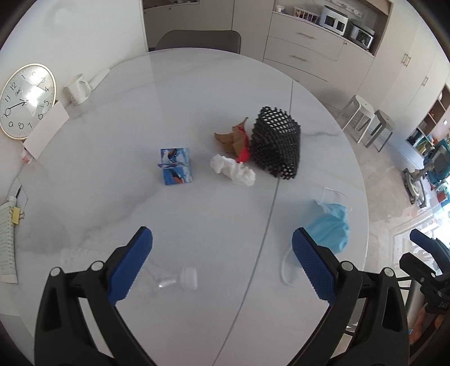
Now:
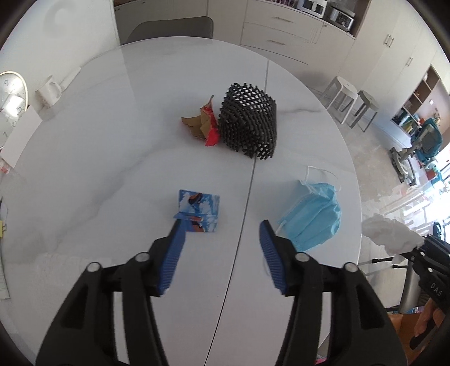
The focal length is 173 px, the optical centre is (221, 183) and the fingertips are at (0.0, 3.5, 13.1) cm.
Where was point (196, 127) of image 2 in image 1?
[228, 144]
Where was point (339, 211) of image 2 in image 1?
[347, 230]
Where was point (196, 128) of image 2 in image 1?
[228, 144]
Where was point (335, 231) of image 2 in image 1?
[342, 247]
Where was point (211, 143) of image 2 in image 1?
[242, 160]
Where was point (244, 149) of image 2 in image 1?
[270, 169]
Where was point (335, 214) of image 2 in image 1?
[344, 232]
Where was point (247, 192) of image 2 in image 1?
[269, 208]
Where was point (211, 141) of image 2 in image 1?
[242, 158]
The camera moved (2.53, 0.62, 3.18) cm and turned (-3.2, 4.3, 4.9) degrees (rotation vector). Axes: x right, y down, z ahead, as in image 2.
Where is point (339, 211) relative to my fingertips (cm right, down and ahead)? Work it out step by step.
In image 1: (347, 230)
Lens distortion: too large to triangulate
Depth by eye ~ 19.1 cm
Right of the camera ~ 15.8 cm
Down from the camera ~ 3.8 cm
From the fingertips = (right, down, depth) - fingertips = (15.8, 3.8, 19.1) - (0.0, 3.5, 13.1) = (15.8, 0.3, 6.0) cm
If I closed now, would that point be between the fingertips? no
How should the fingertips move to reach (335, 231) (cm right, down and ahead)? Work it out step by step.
In image 1: (342, 247)
Lens distortion: too large to triangulate
Depth by eye ~ 19.6 cm
Right of the camera ~ 15.8 cm
Down from the camera ~ 6.7 cm
From the fingertips = (right, down, depth) - fingertips = (15.8, 6.7, 19.6) - (0.0, 3.5, 13.1) = (15.8, 3.2, 6.5) cm
If I closed now, would that point be between the fingertips? no
